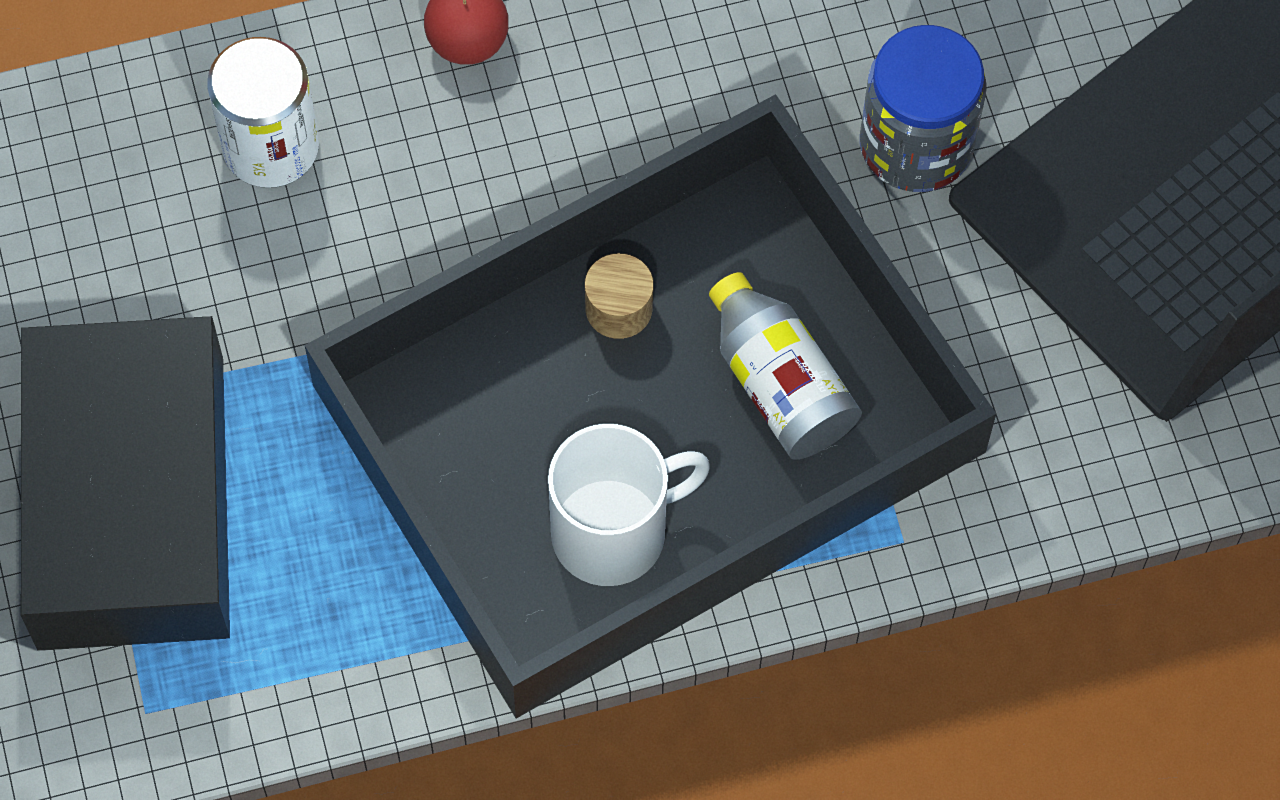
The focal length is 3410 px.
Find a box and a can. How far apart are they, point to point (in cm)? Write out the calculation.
Box: pixel (123, 484), depth ≈ 241.2 cm
Can: pixel (263, 111), depth ≈ 249.2 cm
Offset in the image plane ≈ 28.5 cm
Depth offset = 249.2 - 241.2 = 8.0 cm
Distance = sqrt(offset in the image plane^2 + depth offset^2) = sqrt(28.5^2 + 8.0^2) = 29.6 cm
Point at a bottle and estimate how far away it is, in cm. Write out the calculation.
Pixel: (782, 369)
Opposite edges: (722, 279), (832, 443)
Span in pixels = sqrt((832 - 722)^2 + (443 - 279)^2) = 197 px
True span ≈ 14.6 cm
Distance from the camera = focal length * true span / span in pixels = 3410 * 14.6 / 197 = 252.7 cm
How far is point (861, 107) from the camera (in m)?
2.621
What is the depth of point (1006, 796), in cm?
314.2
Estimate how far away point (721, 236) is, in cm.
257.4
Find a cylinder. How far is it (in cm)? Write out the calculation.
Pixel: (618, 296)
Opposite edges: (619, 254), (619, 338)
Span in pixels = 338 - 254 = 84 px
True span ≈ 6.2 cm
Distance from the camera = focal length * true span / span in pixels = 3410 * 6.2 / 84 = 251.7 cm
